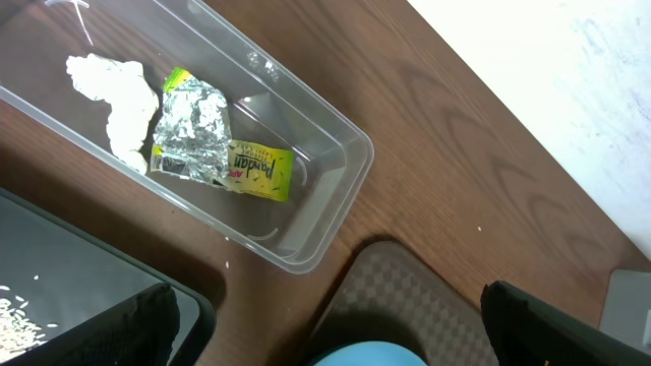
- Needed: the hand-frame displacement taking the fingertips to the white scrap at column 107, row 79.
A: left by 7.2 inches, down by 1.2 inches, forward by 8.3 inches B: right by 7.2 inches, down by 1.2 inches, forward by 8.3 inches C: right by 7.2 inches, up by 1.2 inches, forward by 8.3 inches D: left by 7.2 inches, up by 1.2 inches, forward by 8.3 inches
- D
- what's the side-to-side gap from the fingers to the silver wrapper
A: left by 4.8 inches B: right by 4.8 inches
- A
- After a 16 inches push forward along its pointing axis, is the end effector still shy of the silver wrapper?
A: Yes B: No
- B
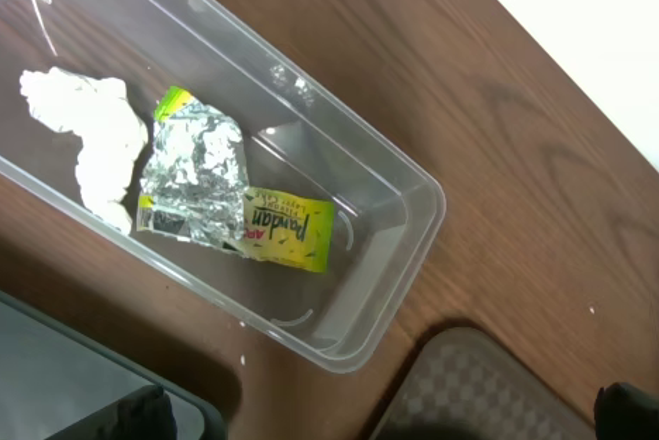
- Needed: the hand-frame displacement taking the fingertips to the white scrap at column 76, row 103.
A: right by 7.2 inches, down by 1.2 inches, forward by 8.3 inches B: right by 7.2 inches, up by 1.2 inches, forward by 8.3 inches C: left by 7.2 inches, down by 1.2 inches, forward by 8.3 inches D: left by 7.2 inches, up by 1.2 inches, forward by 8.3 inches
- D
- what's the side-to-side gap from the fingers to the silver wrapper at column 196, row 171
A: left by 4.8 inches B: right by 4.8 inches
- A
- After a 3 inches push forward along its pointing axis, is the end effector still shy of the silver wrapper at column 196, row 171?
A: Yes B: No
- A
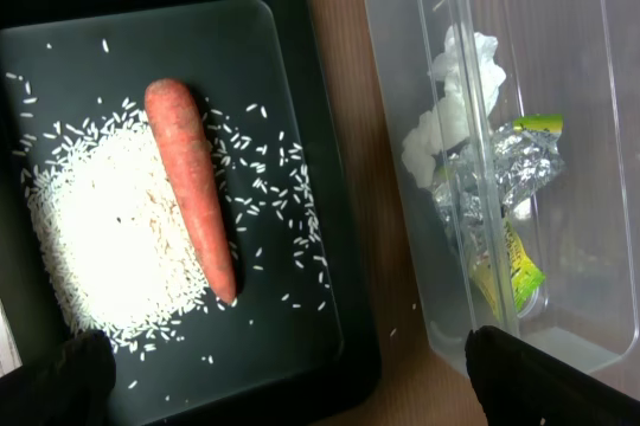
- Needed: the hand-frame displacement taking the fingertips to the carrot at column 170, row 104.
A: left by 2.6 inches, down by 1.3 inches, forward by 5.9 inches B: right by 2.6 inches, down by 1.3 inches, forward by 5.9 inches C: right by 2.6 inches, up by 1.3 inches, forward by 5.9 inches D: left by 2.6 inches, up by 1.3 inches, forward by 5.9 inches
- D
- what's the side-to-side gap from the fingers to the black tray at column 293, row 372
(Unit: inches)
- Right by 0.2 inches
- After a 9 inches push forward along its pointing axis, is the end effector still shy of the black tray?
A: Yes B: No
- B
